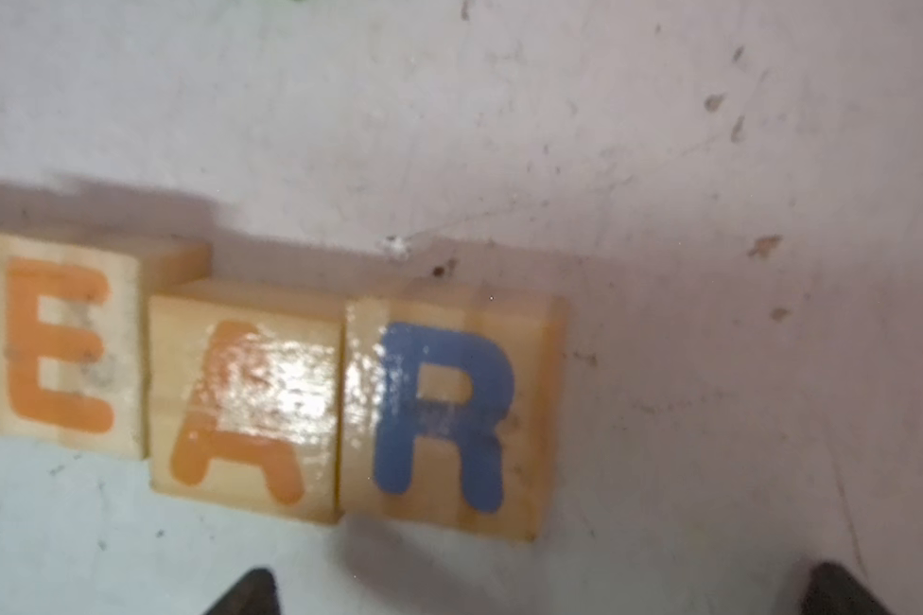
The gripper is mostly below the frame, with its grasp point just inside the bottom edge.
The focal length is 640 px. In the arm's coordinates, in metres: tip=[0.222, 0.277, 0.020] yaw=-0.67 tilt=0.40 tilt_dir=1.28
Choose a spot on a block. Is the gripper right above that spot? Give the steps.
Block: at (244, 405)
Spot straight below the gripper: (569, 559)
Offset right in the image ≈ -0.046 m
Offset up in the image ≈ 0.027 m
Image right, in the arm's axes = (cos(yaw), sin(yaw)) = (cos(-0.67), sin(-0.67)) = (0.784, -0.621)
Image up, in the arm's axes = (-sin(yaw), cos(yaw)) = (0.621, 0.784)
Move = offset right * image right + offset up * image up = -0.046 * (0.784, -0.621) + 0.027 * (0.621, 0.784) = (-0.019, 0.050) m
New position = tip + move = (0.222, 0.277) + (-0.019, 0.050) = (0.203, 0.327) m
Length of the move = sqrt((-0.019)^2 + 0.050^2) = 0.053 m
Lined up (within 0.02 m)? 0.053 >= 0.02, so no
